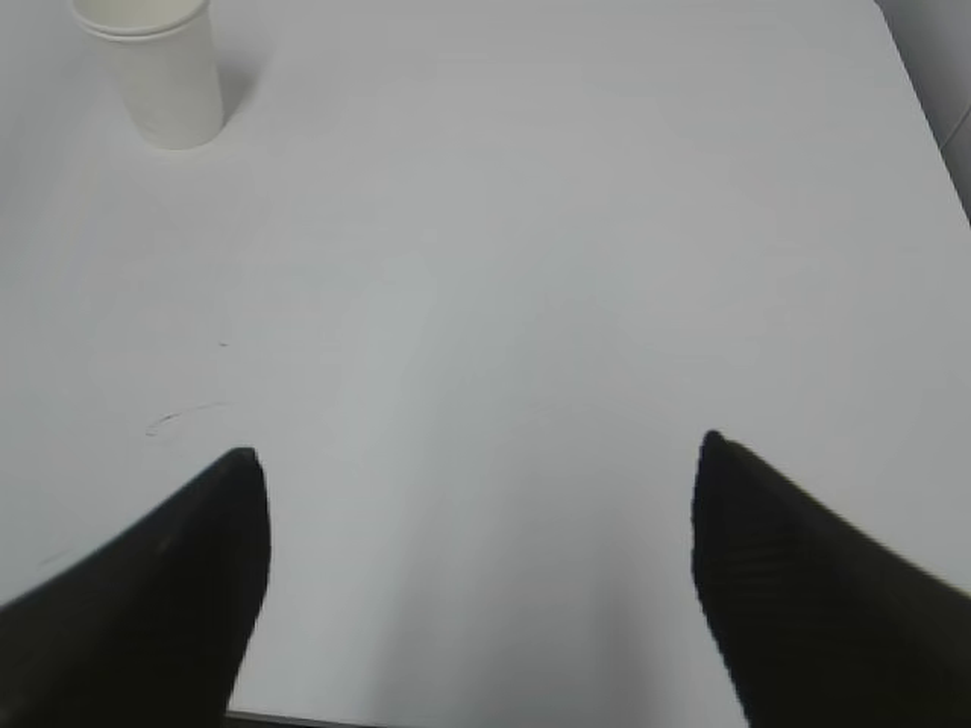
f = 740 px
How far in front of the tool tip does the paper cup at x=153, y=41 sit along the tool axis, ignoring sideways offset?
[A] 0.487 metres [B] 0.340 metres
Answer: B
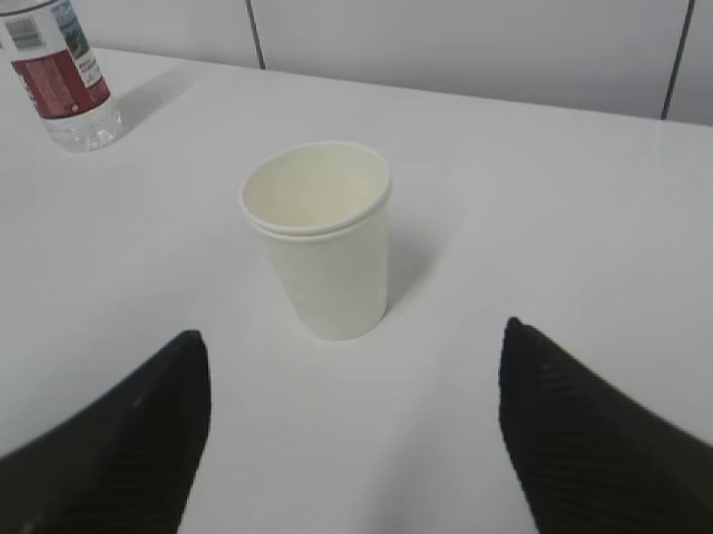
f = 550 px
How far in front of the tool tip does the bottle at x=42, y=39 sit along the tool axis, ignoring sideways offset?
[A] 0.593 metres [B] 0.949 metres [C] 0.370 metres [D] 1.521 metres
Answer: C
